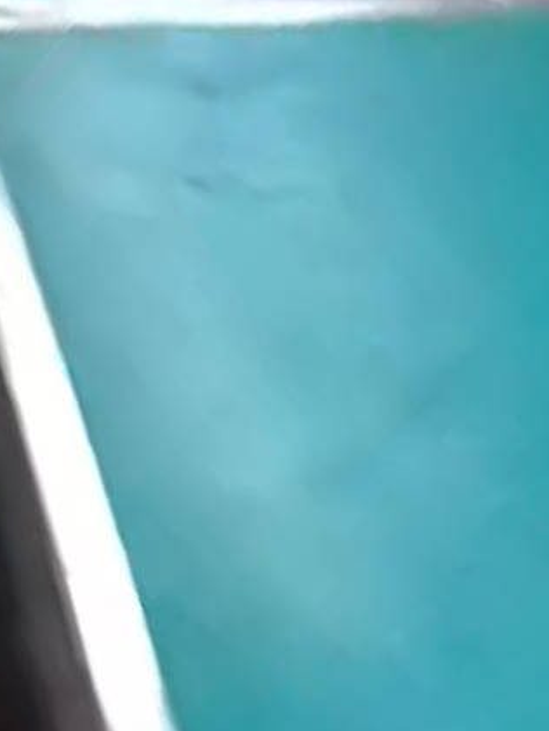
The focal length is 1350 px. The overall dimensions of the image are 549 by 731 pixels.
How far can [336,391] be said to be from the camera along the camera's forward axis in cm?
55.4

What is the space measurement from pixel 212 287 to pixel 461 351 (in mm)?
117

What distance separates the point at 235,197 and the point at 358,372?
0.434 ft

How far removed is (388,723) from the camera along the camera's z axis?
41.8cm

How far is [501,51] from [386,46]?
0.314 ft

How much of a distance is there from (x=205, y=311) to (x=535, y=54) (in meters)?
0.400

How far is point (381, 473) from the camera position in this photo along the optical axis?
0.517 m

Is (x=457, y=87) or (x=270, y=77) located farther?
(x=457, y=87)

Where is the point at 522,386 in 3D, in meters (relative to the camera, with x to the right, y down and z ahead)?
(0.102, 0.009, 0.571)

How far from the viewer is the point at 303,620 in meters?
0.452

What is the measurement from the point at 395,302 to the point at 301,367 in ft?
0.204

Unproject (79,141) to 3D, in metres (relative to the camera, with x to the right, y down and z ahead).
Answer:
(-0.101, -0.115, 0.702)

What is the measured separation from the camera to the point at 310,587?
466 mm

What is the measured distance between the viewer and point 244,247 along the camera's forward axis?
0.630 metres

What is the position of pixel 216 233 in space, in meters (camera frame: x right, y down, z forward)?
(-0.028, -0.061, 0.638)

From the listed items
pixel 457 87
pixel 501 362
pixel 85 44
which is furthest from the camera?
pixel 457 87

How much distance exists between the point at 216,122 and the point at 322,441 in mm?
284

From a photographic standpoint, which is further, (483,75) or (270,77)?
(483,75)

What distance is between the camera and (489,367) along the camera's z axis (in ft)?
1.890

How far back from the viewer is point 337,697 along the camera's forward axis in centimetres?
42.5

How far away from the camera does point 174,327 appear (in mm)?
598

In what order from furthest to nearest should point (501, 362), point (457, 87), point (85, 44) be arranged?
point (457, 87) → point (85, 44) → point (501, 362)
